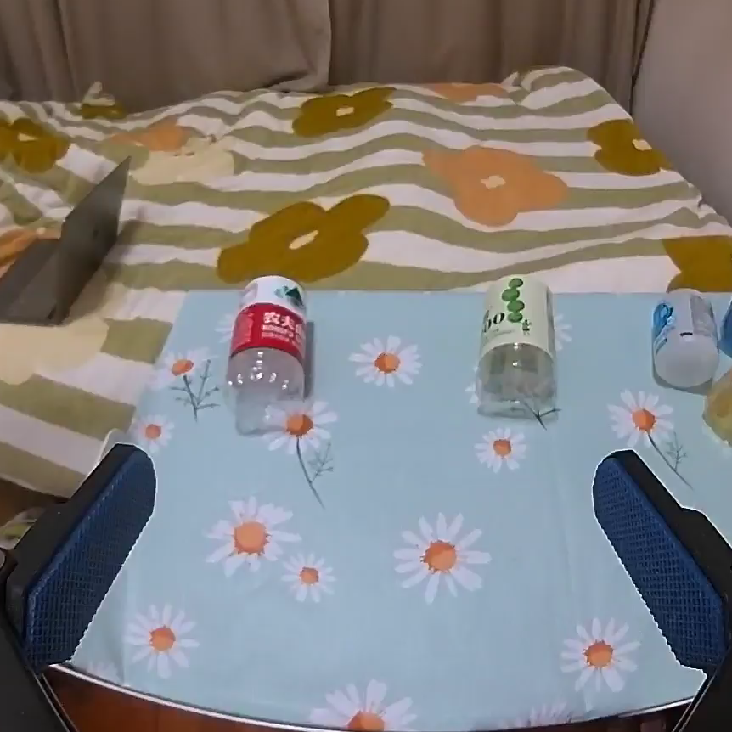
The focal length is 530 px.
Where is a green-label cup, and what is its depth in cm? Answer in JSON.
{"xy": [515, 346], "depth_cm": 38.3}
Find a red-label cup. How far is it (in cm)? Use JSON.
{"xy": [267, 355], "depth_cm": 39.2}
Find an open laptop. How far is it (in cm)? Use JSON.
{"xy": [67, 266], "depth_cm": 73.8}
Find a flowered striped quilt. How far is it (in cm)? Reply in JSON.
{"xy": [346, 180], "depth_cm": 100.4}
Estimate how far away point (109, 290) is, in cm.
83.9
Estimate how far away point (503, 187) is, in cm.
100.2
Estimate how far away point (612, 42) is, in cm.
137.9
